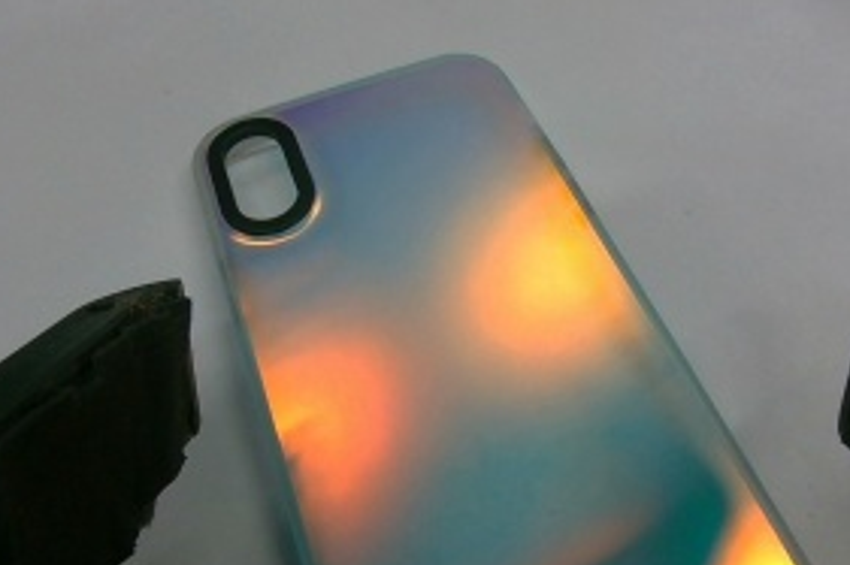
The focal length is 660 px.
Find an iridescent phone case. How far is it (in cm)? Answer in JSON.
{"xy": [521, 503], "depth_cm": 11.0}
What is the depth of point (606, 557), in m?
0.106
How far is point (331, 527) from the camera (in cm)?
10.8
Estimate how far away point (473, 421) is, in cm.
11.6
